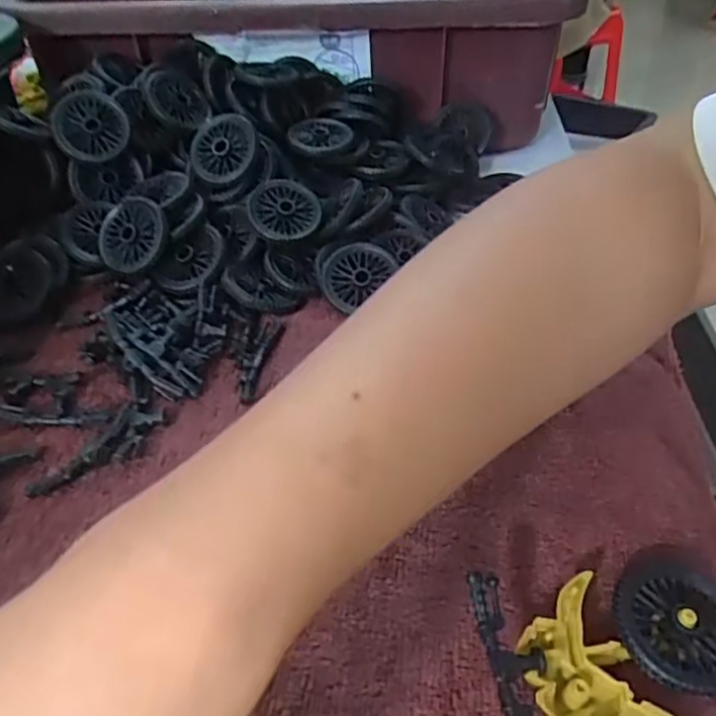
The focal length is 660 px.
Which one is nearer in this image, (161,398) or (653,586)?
(653,586)

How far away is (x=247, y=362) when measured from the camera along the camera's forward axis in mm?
290

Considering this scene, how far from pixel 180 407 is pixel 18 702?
0.185 m

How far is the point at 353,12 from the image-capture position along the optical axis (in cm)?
38.8

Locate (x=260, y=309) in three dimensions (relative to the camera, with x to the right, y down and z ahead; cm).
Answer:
(-4.5, -2.2, 30.5)

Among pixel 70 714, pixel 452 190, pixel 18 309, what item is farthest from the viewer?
pixel 452 190

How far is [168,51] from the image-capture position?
40.5 centimetres

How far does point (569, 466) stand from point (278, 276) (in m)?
0.161

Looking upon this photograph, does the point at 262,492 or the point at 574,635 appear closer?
the point at 262,492

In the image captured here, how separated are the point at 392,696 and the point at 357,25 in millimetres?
362

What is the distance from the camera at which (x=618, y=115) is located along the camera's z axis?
141.5cm

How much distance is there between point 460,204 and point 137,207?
177 mm

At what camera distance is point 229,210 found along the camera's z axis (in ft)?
1.126

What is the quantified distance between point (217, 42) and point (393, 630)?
0.359 metres

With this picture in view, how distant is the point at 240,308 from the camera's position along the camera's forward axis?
0.304 meters

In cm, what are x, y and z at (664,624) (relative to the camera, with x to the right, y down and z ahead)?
(9.0, 7.8, 19.5)

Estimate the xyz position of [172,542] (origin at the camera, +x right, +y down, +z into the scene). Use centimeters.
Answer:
(-3.1, 3.1, 11.0)

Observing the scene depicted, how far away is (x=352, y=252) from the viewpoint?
317 mm

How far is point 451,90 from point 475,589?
36.4cm

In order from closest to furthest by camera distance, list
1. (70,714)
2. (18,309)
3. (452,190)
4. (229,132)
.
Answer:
(70,714), (18,309), (229,132), (452,190)

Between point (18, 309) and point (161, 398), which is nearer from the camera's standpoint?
point (161, 398)

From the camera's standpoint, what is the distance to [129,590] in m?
0.104

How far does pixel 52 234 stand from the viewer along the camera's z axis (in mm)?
328
